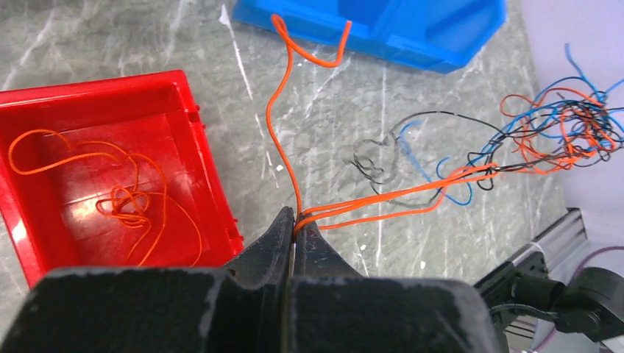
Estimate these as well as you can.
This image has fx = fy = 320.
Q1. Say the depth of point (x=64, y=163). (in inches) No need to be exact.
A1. It's 10 in away.

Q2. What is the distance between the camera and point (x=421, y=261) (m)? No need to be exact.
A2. I'd estimate 0.43 m.

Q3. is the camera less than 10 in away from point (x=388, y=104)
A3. no

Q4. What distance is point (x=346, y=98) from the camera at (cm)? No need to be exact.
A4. That's 39 cm.

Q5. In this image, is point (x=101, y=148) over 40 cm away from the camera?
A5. no

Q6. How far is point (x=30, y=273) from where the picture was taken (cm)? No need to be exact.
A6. 18 cm, roughly.

